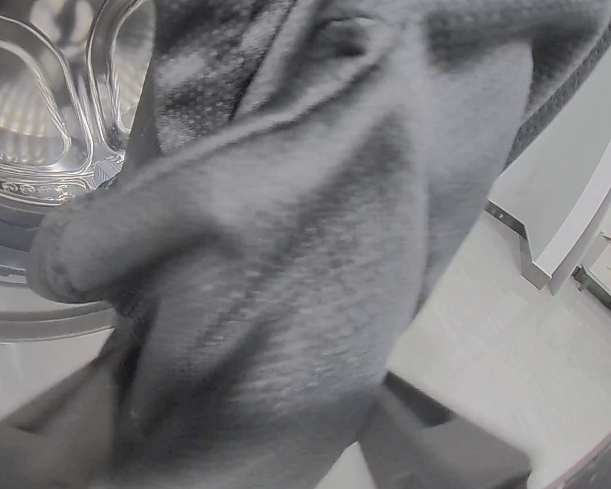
Point [44, 83] is at a depth of 10.1 inches.
The distance between the camera and point [488, 253] comes out to 66.5 inches.
The distance from the camera to point [130, 45] is 12.5 inches.
Relative to the camera, point [472, 336] sits at a depth of 37.7 inches.
The segment joining point [472, 336] and point [130, 45] has a length of 46.9 inches.
Out of point [14, 39] and point [31, 169], closest to the camera is point [14, 39].
Point [69, 113] lies at roughly 12.3 inches from the camera.
